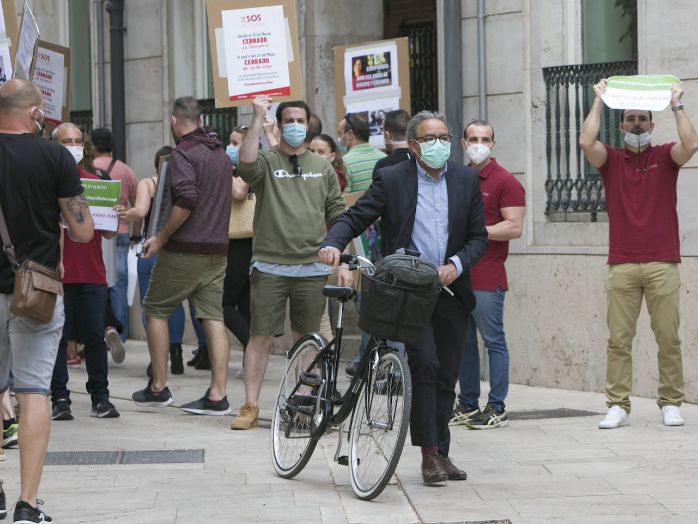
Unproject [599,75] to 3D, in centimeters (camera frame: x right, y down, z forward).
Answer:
(201, -149, 1845)

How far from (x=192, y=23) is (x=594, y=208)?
9066 millimetres

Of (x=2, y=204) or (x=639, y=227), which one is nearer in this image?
(x=2, y=204)

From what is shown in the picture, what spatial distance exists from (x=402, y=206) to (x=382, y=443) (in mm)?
1413

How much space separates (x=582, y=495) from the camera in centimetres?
1099

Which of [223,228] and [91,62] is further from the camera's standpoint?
[91,62]

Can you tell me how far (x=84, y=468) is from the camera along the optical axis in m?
12.3

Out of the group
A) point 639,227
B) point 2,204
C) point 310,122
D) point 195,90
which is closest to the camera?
point 2,204

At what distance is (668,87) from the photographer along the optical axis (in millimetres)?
14518

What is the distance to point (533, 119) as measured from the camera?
1890 centimetres

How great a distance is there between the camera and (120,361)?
816 inches

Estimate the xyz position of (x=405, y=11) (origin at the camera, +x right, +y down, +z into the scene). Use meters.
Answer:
(0.61, -2.74, 25.22)

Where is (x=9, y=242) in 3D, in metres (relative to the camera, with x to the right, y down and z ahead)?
(-1.46, -0.08, 9.93)

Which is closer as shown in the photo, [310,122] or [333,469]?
[333,469]

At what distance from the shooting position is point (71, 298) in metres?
15.7

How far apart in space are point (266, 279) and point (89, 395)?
3.74 m

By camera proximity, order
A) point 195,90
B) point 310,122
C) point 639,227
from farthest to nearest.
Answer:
point 195,90, point 310,122, point 639,227

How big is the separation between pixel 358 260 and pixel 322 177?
146 inches

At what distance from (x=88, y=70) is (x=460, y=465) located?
17770 mm

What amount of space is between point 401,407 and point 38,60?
6.72 meters

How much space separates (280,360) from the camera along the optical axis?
22.5 m

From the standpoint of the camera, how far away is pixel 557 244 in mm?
18496

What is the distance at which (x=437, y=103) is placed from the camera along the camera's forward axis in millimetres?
23951
